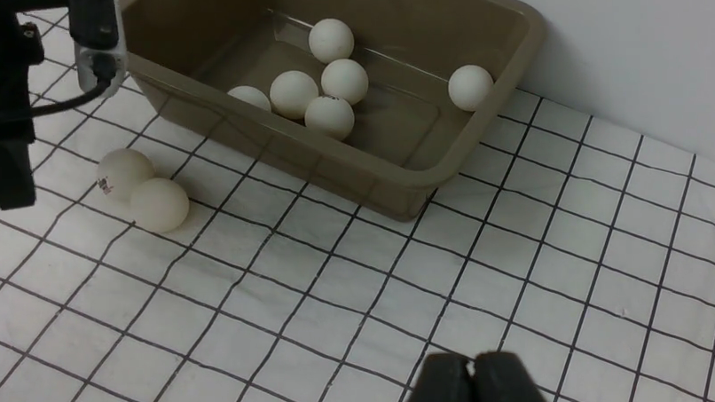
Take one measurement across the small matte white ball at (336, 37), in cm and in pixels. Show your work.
Physical span ≈ 3.9 cm
Edges: (310, 45), (352, 34)
Span in the image = √((352 - 310)² + (45 - 34)²) = 43 px
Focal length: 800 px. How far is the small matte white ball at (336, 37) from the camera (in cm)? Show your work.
Distance = focal length · physical span / span in the image = 800 · 3.9 / 43 = 72.6 cm
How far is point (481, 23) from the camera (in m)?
0.685
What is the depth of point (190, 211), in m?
0.617
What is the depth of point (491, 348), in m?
0.568
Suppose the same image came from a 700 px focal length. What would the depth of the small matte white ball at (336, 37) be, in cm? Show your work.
Distance = focal length · physical span / span in the image = 700 · 3.9 / 43 = 63.5 cm
